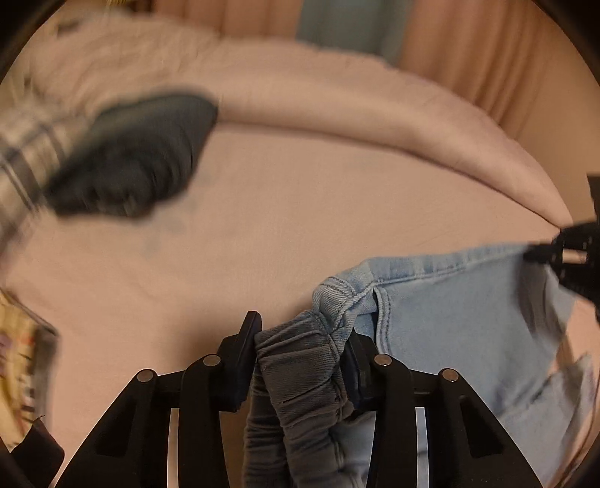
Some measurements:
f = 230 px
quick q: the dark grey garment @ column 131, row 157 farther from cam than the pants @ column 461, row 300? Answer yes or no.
no
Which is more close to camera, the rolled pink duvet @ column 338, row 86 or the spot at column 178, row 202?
the spot at column 178, row 202
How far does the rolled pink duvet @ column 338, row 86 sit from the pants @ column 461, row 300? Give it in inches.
about 13.7 inches
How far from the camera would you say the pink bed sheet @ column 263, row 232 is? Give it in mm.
about 193 millimetres
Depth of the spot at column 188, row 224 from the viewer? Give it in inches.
about 7.3 inches
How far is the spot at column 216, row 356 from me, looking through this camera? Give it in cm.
about 8.0 centimetres
